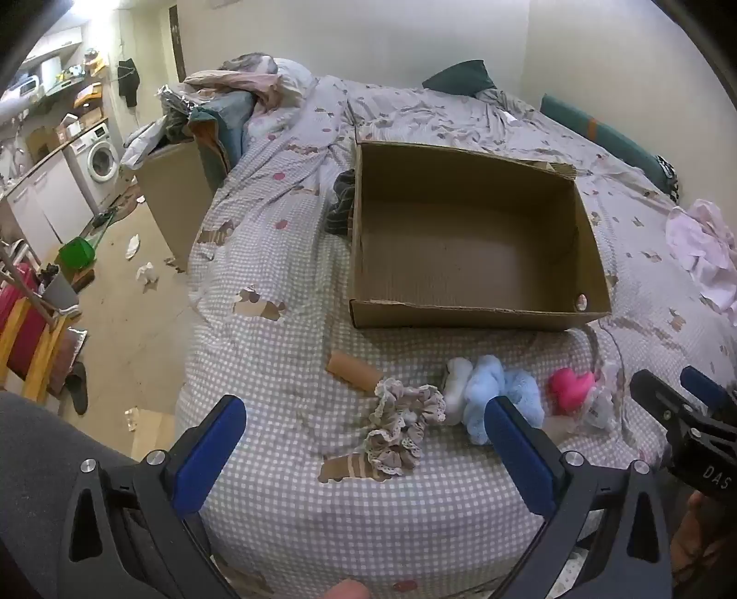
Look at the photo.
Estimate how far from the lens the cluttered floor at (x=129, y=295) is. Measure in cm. 102.1 centimeters
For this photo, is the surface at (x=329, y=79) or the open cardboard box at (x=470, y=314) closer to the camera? the open cardboard box at (x=470, y=314)
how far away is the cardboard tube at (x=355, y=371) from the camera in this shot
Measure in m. 0.260 meters
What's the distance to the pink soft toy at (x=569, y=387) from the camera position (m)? 0.236 meters
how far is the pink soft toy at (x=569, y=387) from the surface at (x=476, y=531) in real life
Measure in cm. 17.3 centimeters
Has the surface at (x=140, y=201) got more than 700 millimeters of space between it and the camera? yes
